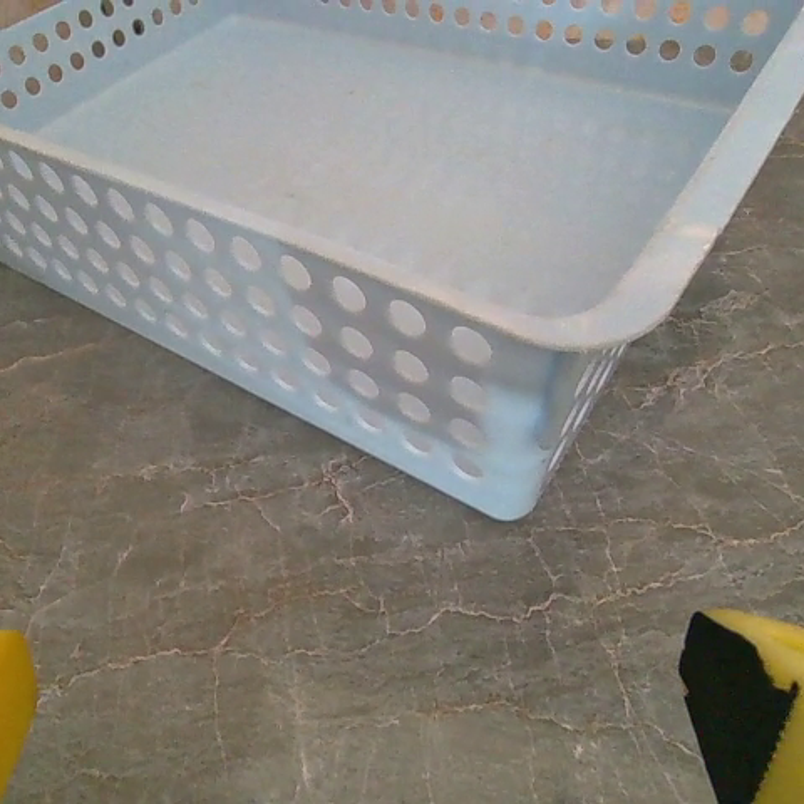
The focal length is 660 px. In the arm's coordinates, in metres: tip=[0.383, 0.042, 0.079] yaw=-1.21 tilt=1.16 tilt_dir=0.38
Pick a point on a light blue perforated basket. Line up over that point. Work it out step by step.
Light blue perforated basket: at (372, 335)
Where the gripper would land: (378, 760)
Error right in the image ≈ 0.004 m
Error up in the image ≈ 0.068 m
Image right, in the arm's axes = (cos(yaw), sin(yaw)) = (cos(-1.21), sin(-1.21)) = (0.353, -0.936)
Image up, in the arm's axes = (-sin(yaw), cos(yaw)) = (0.936, 0.353)
Move = error right × image right + error up × image up = 0.004 × (0.353, -0.936) + 0.068 × (0.936, 0.353) = (0.065, 0.020) m
Target = tip + move = (0.383, 0.042) + (0.065, 0.020) = (0.448, 0.062) m
Distance to move = √(0.065² + 0.020²) = 0.068 m
Lined up to begin with (within 0.02 m)? 0.068 ≥ 0.02, so no
